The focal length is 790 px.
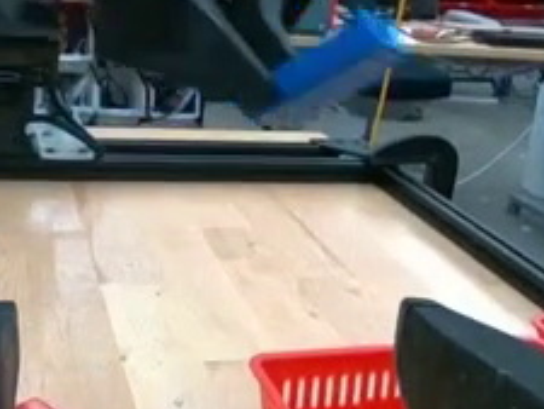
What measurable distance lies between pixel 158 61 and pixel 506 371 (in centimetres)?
26.5

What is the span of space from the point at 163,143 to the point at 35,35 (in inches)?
7.64

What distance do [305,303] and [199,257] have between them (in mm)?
94

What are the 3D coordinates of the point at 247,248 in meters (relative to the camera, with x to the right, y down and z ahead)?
(-0.022, 0.034, 0.617)

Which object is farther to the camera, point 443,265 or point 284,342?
point 443,265

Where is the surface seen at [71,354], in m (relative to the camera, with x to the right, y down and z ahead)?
(-0.116, 0.086, 0.437)

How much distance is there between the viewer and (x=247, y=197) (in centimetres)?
72.6

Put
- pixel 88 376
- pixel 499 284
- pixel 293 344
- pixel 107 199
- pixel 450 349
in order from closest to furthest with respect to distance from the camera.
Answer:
pixel 450 349
pixel 88 376
pixel 293 344
pixel 499 284
pixel 107 199

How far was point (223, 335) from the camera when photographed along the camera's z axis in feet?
1.591

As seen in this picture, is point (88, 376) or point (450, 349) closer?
point (450, 349)

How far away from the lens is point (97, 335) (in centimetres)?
46.1

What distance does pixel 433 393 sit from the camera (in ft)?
0.327

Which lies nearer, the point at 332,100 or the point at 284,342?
the point at 332,100

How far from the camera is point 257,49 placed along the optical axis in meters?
0.364

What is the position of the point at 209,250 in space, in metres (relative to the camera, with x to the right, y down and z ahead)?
(-0.050, 0.035, 0.601)

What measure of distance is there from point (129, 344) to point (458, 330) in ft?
1.246

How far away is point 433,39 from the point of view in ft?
8.313

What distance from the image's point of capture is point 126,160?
730 mm

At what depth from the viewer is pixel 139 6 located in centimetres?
32.1

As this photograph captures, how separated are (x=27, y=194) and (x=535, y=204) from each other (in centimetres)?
294.7

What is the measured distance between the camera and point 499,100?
16.189 feet

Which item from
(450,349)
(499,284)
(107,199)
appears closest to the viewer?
(450,349)

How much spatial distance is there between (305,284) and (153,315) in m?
0.124
